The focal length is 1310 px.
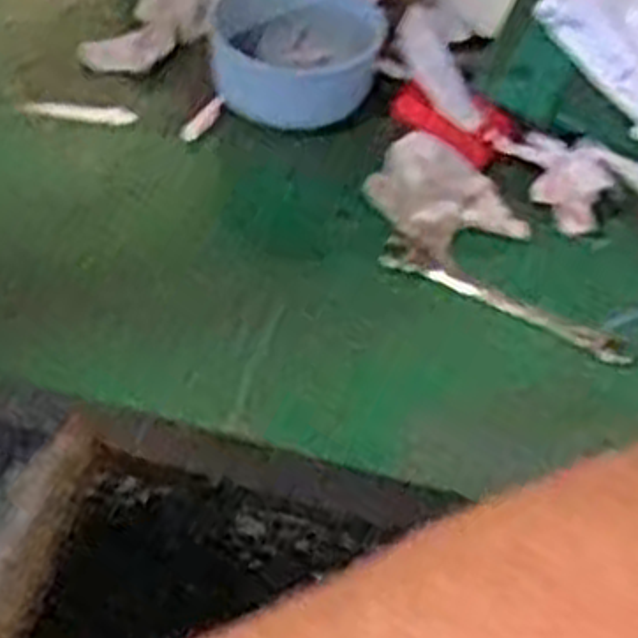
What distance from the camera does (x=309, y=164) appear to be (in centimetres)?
79.0

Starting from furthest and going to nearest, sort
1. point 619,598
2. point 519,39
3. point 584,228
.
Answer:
point 519,39 → point 584,228 → point 619,598

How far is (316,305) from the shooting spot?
2.424 feet

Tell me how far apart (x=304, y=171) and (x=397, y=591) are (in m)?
0.438

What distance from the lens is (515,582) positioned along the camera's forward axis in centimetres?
37.1

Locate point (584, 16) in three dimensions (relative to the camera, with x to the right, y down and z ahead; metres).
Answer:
(0.162, -0.184, 0.794)

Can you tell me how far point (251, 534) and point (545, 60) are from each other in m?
0.394

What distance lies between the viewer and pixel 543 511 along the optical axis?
38.2 centimetres

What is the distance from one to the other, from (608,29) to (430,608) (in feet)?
1.667

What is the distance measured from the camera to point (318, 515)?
58.5 cm

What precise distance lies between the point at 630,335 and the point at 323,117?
9.07 inches

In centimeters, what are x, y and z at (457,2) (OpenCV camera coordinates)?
(9.3, -21.2, 86.8)

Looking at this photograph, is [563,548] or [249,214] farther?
[249,214]

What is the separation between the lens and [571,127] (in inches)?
32.00

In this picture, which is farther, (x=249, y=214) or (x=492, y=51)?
(x=492, y=51)

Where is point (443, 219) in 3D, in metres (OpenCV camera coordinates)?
(0.072, -0.058, 0.766)

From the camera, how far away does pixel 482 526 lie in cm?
38.8

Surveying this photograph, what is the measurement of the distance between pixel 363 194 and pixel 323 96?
7.5 cm

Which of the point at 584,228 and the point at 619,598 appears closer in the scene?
the point at 619,598

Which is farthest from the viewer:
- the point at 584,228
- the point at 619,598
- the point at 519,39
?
the point at 519,39

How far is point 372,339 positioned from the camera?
2.380 ft

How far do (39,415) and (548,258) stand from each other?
31.3cm

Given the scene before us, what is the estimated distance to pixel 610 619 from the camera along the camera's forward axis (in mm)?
362
